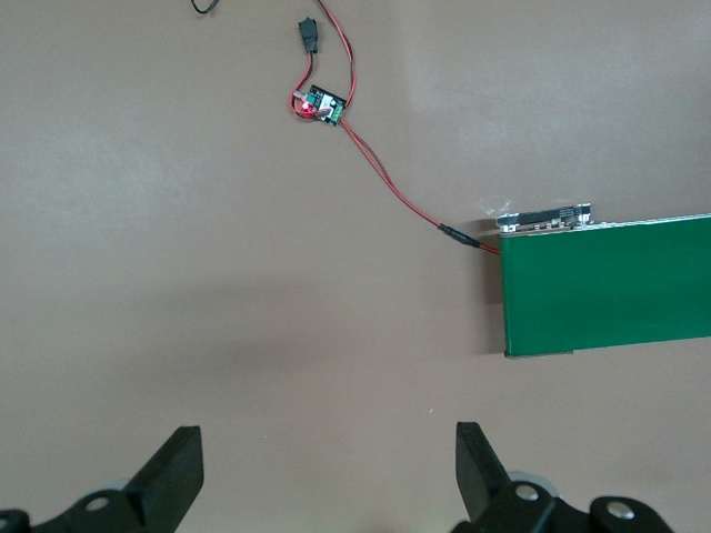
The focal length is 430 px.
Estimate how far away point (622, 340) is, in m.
0.52
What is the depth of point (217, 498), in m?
0.66
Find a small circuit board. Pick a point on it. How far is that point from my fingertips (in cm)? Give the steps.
Where the fingertips would meet: pixel (331, 434), depth ≈ 16.4 cm
Small circuit board: pixel (324, 102), depth ≈ 54.3 cm
Ahead = object depth - fingertip depth = 54.3 - 16.4 = 37.9 cm
Right of the fingertips ≈ -3.3 cm
Down from the fingertips ≈ -27.6 cm
Straight-line distance = sqrt(ahead^2 + right^2 + down^2) = sqrt(37.9^2 + (-3.3)^2 + (-27.6)^2) = 47.0 cm
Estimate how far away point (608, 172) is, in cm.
55.4
